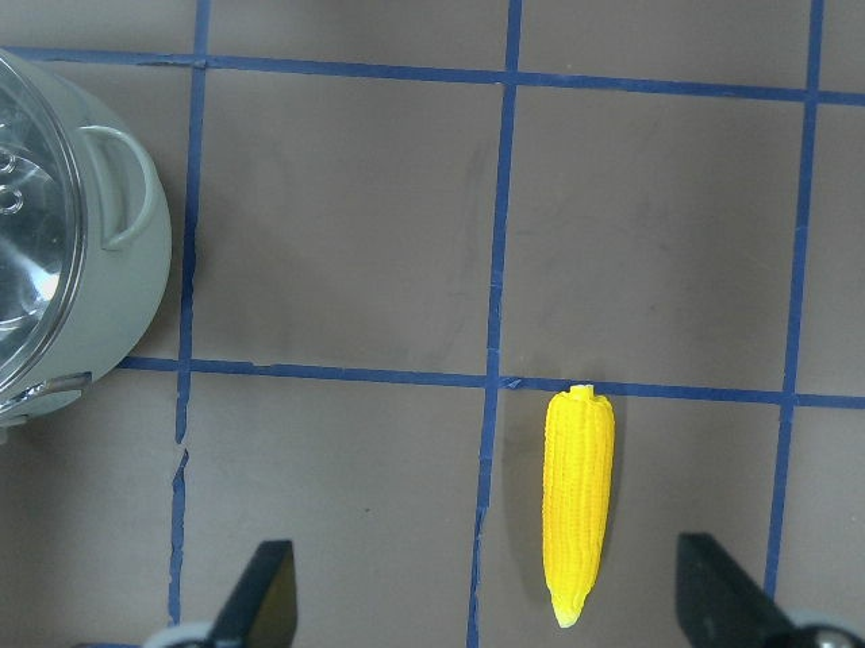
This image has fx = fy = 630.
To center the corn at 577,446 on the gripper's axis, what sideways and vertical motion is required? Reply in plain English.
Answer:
To line the gripper up with the corn at 577,446 in its own frame, it should move 8.8 centimeters right and 5.9 centimeters down.
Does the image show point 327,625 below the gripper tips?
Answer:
Yes.
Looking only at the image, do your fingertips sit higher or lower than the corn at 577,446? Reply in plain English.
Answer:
The fingertips are lower in the image.
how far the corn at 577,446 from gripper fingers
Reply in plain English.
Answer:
From the end effector fingertips to the corn at 577,446 it is 30.9 centimeters.
